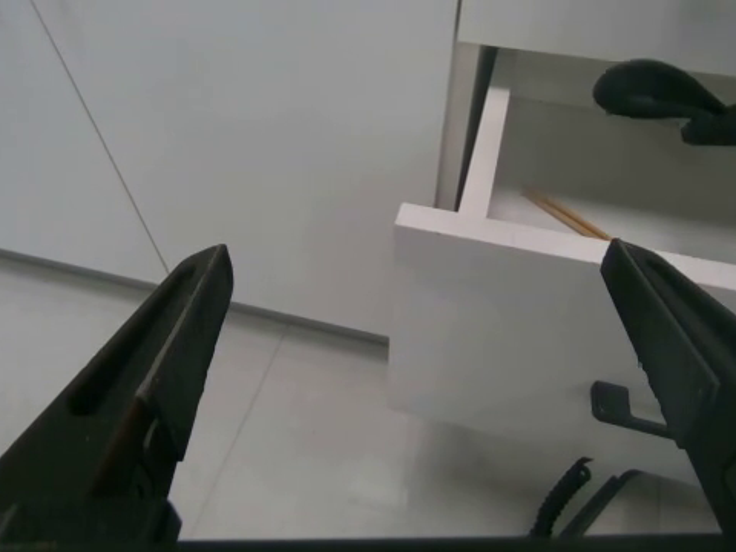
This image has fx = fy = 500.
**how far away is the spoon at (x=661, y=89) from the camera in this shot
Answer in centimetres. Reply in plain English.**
Around 25.1 cm.

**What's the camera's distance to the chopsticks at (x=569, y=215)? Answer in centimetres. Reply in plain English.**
Around 48.0 cm.

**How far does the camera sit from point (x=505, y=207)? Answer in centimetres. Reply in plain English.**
49.6 cm.

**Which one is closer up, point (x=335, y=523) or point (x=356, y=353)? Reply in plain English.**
Closer: point (x=335, y=523)

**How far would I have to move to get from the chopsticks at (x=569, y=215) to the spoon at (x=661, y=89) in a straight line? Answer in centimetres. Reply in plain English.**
Around 23.7 cm, point to point.

